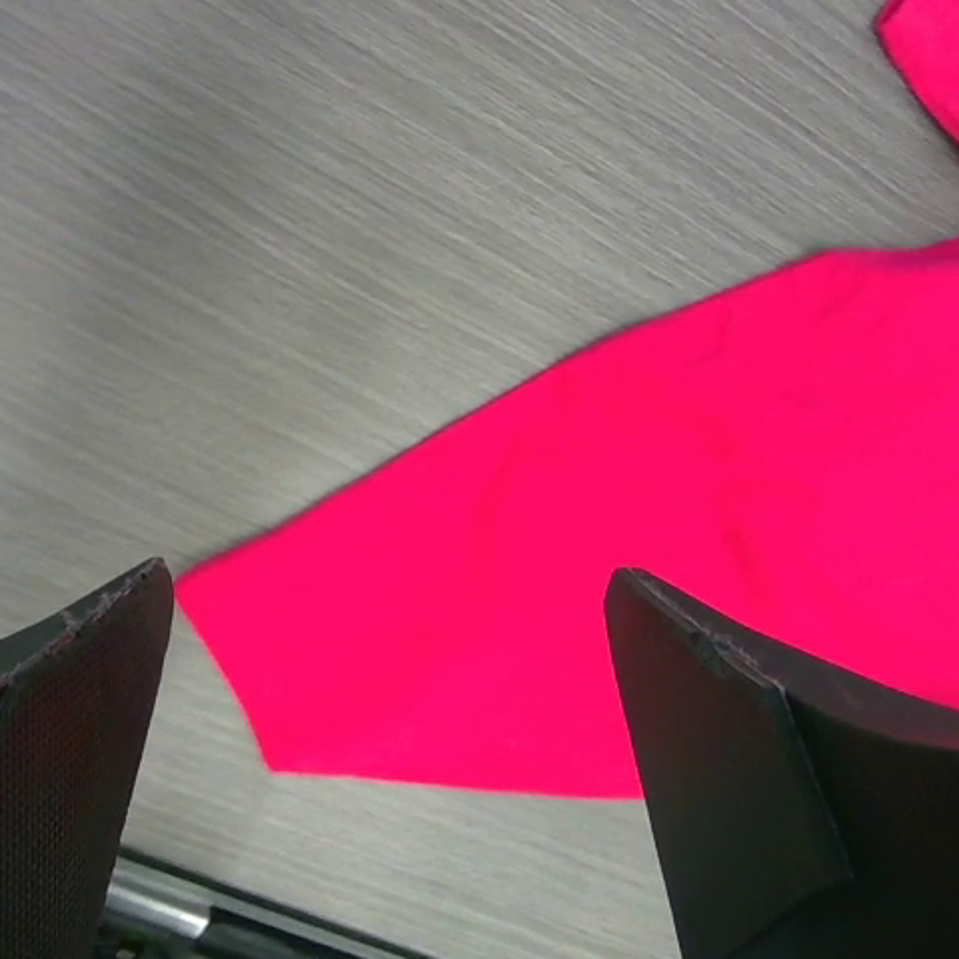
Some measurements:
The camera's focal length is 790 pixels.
the red cloth at column 814, row 448 lateral offset from the gripper axis - 19.1 centimetres right
remaining gripper advance to the red cloth at column 814, row 448 - 16.2 centimetres
